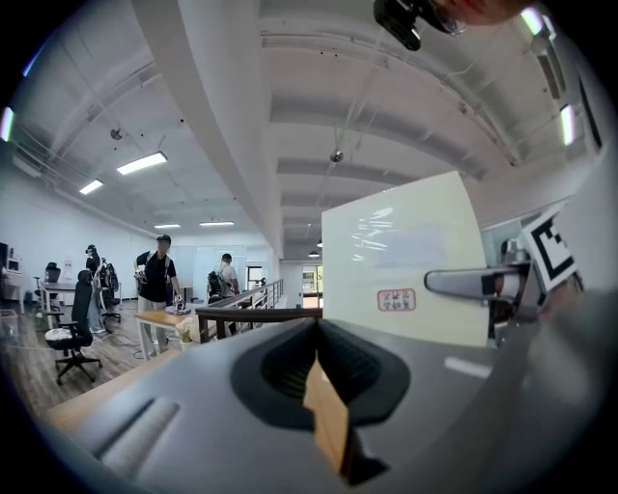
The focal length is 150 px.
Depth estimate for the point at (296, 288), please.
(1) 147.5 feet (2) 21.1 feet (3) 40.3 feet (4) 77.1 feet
2
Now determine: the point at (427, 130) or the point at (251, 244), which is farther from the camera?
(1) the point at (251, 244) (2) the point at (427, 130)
1
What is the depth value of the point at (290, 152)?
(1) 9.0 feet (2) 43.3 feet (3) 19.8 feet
1
